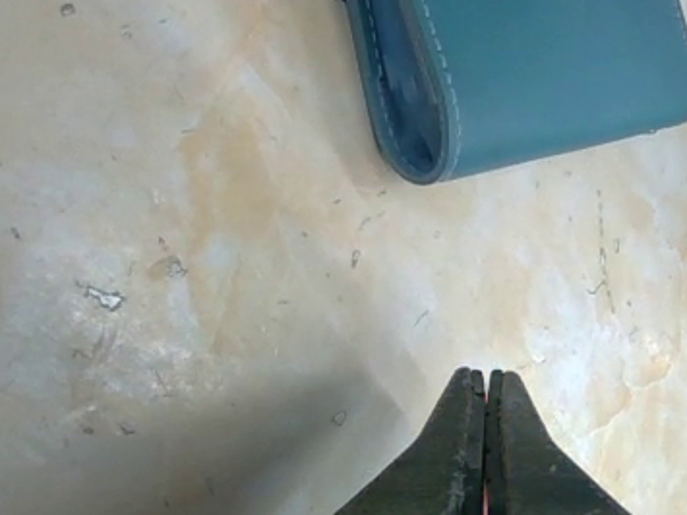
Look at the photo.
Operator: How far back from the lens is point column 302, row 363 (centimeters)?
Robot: About 14.5 cm.
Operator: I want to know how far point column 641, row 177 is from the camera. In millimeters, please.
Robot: About 226 mm.
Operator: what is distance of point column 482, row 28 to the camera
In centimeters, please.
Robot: About 15.6 cm.
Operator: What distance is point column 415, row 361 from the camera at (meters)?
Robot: About 0.162 m.
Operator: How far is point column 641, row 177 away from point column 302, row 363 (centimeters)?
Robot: About 12.8 cm.
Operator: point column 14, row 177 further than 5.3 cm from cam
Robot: Yes.
